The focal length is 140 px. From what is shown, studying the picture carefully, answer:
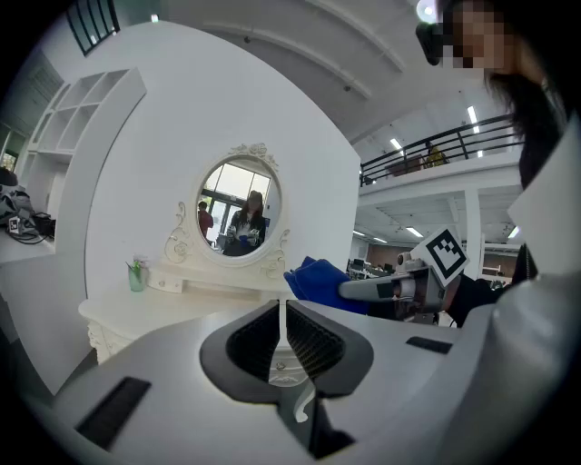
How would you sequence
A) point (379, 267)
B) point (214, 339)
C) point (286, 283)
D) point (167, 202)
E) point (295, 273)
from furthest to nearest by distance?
point (379, 267) → point (286, 283) → point (167, 202) → point (295, 273) → point (214, 339)

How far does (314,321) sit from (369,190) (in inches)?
144.83

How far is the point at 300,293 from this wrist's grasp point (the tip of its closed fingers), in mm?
91

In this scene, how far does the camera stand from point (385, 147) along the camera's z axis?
12.890ft

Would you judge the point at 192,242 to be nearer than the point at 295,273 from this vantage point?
No

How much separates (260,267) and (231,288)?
7.83 inches

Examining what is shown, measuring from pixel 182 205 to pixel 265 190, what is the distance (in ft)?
1.504

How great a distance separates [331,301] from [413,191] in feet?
10.175

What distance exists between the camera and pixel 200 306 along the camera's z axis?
0.462 metres

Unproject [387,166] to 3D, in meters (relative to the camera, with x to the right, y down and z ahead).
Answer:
(2.437, -1.607, 2.740)

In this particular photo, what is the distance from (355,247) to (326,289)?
548.9 centimetres

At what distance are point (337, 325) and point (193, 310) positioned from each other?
583mm

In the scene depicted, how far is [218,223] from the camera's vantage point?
68.4 cm

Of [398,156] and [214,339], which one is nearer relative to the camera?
[214,339]

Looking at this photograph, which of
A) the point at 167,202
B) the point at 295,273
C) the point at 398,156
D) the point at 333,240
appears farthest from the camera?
the point at 398,156

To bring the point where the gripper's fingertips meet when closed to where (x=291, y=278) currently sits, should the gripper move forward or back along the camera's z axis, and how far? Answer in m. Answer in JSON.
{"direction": "forward", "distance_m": 0.092}

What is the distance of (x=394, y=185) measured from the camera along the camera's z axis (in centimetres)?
236.5

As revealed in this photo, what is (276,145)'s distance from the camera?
0.767 metres

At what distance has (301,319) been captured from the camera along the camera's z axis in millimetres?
85

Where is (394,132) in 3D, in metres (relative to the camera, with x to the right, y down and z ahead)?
(3.690, -3.464, 3.388)

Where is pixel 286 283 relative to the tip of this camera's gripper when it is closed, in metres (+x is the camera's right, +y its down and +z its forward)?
(-0.016, 0.260, 0.689)

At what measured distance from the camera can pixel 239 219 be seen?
73.5 centimetres

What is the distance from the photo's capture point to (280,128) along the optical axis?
780mm

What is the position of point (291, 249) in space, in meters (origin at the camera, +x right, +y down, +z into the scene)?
(0.025, 0.105, 0.824)

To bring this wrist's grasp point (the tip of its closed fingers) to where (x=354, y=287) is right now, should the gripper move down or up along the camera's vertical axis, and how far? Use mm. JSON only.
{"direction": "down", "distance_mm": 25}

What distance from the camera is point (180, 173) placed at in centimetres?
56.1

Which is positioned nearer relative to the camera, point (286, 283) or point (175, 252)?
point (175, 252)
